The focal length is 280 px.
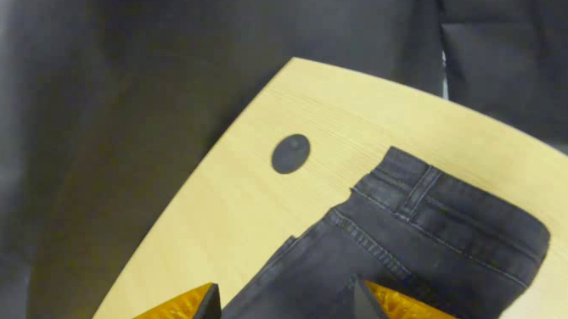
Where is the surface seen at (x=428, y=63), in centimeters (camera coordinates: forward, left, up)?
(56.7, -35.2, 27.5)

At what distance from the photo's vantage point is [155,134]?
38.6 centimetres

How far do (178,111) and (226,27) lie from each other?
0.529 ft

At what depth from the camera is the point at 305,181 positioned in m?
0.303

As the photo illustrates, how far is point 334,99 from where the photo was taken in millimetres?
342

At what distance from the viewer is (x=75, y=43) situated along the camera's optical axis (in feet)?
0.810

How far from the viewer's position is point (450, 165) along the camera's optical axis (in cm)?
21.3

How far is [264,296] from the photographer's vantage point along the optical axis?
249mm

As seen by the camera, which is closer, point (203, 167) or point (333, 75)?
point (333, 75)

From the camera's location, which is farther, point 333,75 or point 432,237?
point 333,75

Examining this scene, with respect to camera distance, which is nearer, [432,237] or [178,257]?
[432,237]

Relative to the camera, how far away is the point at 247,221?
32.3cm

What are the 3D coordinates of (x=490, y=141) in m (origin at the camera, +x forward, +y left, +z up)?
(0.198, -0.189, 0.023)

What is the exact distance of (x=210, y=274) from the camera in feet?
1.031

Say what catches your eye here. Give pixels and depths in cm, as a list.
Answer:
- waist [460, 206]: 18.9 cm

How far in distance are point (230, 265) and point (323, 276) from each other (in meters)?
0.128

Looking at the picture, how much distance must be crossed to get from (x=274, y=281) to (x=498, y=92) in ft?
2.564

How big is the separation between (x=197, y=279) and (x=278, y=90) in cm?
34.1
